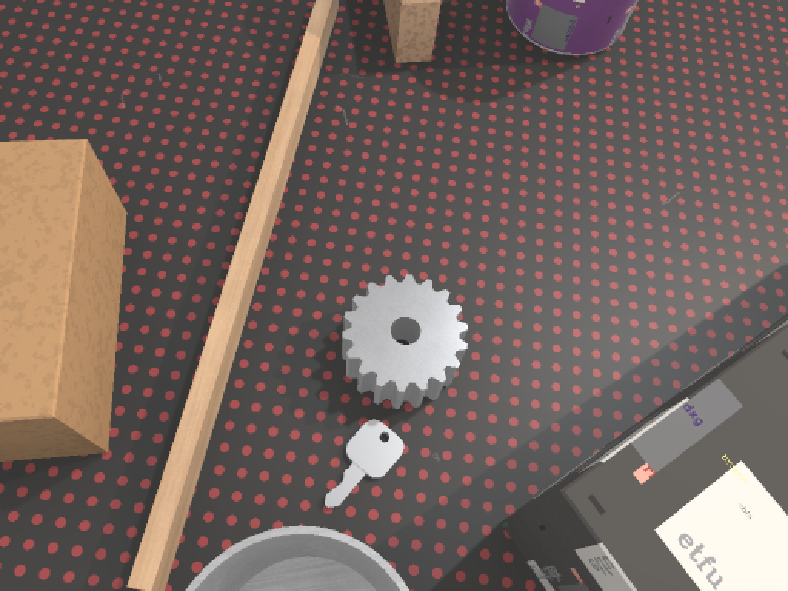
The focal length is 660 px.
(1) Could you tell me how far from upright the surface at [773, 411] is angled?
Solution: approximately 90°
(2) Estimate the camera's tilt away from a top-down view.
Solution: approximately 26°
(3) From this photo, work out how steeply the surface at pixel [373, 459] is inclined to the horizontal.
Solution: approximately 0°
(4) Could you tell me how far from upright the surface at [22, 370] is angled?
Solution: approximately 90°
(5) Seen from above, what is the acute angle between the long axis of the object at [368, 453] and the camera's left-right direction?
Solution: approximately 50°
